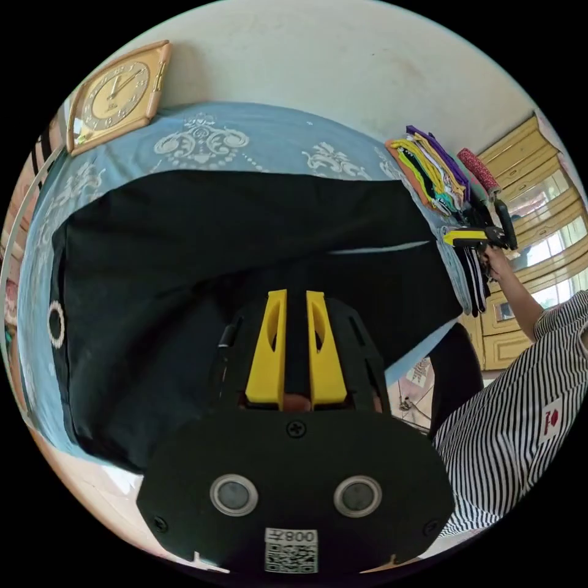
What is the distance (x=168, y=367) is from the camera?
193mm

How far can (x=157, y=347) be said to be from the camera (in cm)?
19.3

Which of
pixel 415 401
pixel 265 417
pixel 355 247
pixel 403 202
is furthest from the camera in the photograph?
pixel 415 401

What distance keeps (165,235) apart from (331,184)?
411 millimetres

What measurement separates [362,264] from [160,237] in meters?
0.396

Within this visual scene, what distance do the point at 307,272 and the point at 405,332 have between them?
283mm

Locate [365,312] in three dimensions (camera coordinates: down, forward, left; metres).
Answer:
(0.028, 0.332, -0.139)

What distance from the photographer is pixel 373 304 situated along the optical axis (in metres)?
0.344

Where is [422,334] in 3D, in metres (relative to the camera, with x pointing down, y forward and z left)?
(0.097, 0.388, -0.341)

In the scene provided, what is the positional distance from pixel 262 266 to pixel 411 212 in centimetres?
63.1

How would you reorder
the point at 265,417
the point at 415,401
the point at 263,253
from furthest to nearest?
the point at 415,401 > the point at 263,253 > the point at 265,417

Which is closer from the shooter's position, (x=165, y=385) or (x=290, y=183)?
(x=165, y=385)

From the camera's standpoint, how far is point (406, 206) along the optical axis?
0.529 meters

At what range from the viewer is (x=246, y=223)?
0.285 meters

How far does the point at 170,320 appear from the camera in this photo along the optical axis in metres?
0.207

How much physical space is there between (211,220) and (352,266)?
11.33 inches

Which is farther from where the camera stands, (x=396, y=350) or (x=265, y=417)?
(x=396, y=350)

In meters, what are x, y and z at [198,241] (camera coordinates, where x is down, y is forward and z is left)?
(-0.094, 0.245, 0.159)

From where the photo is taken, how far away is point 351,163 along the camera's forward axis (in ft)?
1.583

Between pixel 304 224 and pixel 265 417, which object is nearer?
pixel 265 417

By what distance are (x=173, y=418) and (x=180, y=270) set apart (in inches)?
8.72

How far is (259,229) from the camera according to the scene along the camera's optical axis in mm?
292

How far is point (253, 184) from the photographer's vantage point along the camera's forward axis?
0.314 m
